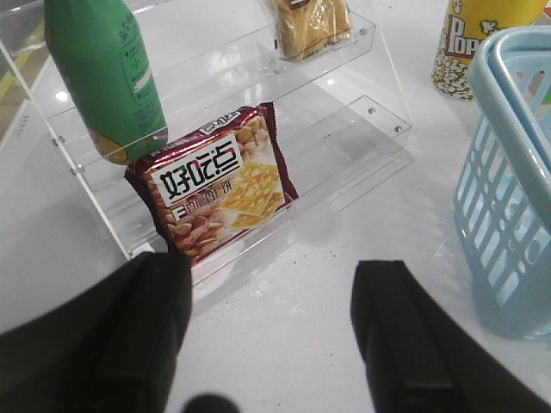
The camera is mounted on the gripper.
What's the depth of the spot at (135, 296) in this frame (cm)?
9.3 centimeters

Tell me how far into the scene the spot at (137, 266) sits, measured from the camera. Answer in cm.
10.2 centimeters

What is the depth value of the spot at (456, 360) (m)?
0.075 meters

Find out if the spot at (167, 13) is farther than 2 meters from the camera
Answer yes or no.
no

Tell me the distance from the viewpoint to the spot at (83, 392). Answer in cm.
7.0 centimeters

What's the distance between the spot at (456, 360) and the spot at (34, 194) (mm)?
521 millimeters

